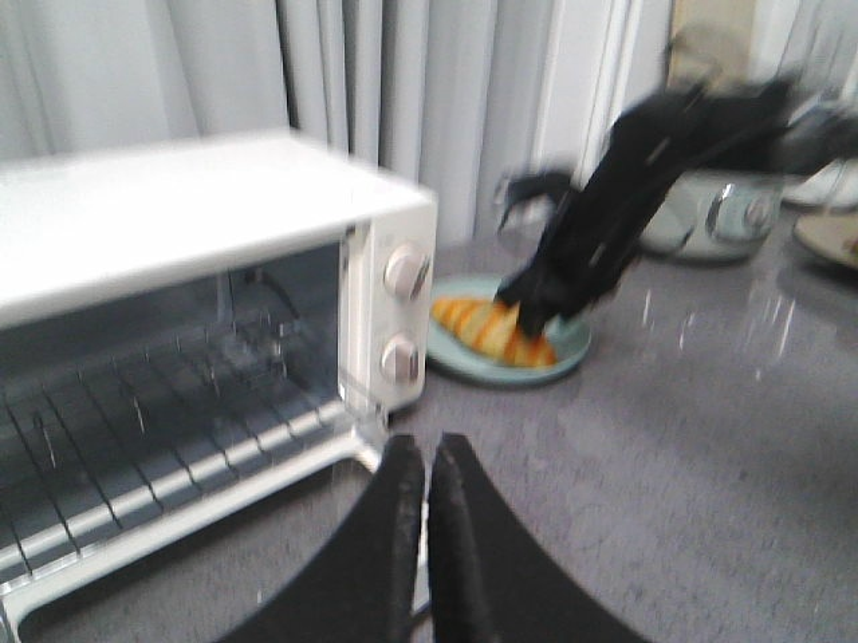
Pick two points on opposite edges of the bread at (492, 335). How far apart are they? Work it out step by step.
True size ≈ 5.5 cm
Opposite edges: (488, 355), (501, 303)
Size in pixels = sqrt((501 - 488)^2 + (355 - 303)^2) = 54 px
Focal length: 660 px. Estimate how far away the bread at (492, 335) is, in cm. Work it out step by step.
Distance = focal length * true size / size in pixels = 660 * 5.5 / 54 = 67.2 cm
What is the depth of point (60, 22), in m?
0.527
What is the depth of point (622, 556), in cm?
45.8
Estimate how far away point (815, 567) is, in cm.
46.1
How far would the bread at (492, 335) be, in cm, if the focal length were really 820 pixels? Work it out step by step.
Distance = focal length * true size / size in pixels = 820 * 5.5 / 54 = 83.5 cm
